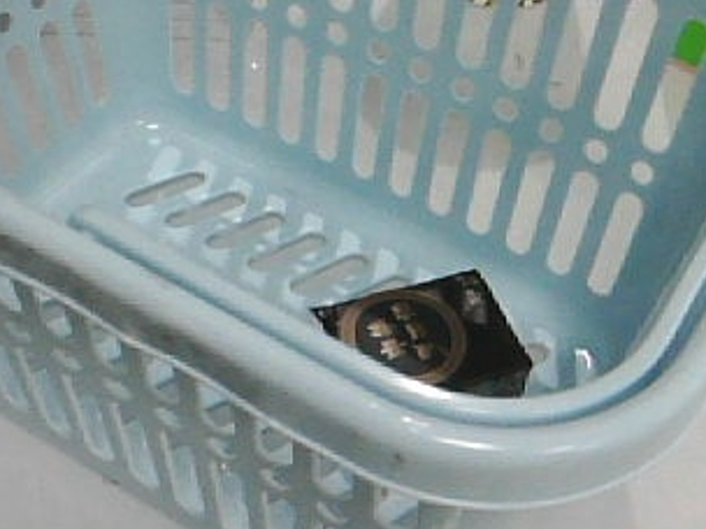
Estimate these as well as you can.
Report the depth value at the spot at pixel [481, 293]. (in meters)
0.451 meters.

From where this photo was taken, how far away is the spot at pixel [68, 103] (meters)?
0.498 meters.

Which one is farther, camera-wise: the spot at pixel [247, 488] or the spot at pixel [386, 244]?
The spot at pixel [386, 244].

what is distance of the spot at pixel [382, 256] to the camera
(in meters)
0.495 meters.

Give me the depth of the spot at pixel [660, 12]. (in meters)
0.375 meters.

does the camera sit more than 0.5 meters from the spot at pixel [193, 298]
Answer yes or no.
No.

